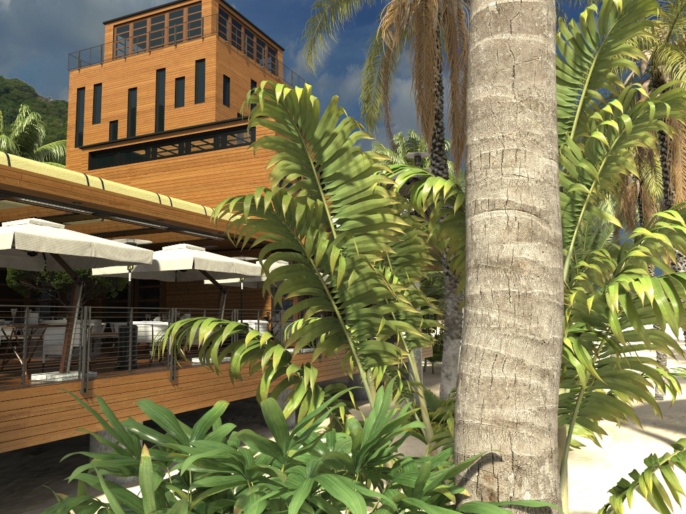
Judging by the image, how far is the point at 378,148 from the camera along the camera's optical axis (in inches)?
1705

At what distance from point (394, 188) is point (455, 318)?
889cm

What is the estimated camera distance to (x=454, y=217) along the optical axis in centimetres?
425

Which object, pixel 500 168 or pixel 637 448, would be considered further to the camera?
pixel 637 448

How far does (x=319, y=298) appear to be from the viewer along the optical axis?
3836mm

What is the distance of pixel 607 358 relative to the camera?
364cm

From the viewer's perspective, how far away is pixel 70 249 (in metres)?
7.84

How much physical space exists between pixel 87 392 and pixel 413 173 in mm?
6182

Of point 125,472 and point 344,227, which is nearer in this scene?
point 125,472

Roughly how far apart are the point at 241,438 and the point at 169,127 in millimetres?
30266

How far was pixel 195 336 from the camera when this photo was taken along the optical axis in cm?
1238

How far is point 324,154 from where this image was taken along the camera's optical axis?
372 cm

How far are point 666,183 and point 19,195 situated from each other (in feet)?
39.4

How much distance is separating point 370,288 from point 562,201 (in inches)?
64.0

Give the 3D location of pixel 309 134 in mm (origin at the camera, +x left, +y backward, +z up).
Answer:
(204, -3660, 688)

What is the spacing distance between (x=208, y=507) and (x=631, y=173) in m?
20.5

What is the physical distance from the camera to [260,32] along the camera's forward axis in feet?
119

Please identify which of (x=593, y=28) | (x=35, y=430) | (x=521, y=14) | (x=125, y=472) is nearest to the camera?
(x=125, y=472)

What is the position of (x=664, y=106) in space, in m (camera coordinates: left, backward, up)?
(-2.24, -4.14, 0.97)

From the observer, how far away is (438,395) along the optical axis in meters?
19.5

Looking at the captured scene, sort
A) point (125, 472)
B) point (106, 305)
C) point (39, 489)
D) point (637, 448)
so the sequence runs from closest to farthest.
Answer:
point (125, 472) → point (39, 489) → point (637, 448) → point (106, 305)

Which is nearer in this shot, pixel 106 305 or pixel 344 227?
pixel 344 227

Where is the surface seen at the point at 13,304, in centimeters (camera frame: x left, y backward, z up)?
(979, -1766, -174)
